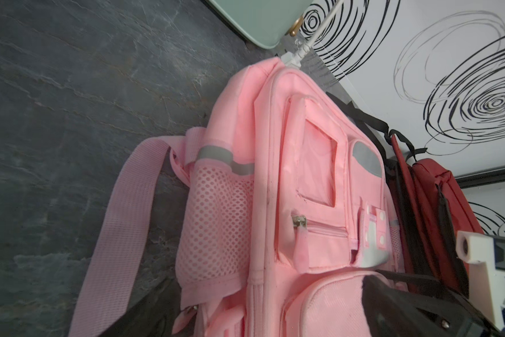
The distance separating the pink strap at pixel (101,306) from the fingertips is 10.3 centimeters.
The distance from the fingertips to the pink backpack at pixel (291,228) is 5.7 centimeters.
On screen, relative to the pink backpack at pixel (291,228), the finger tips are lower.
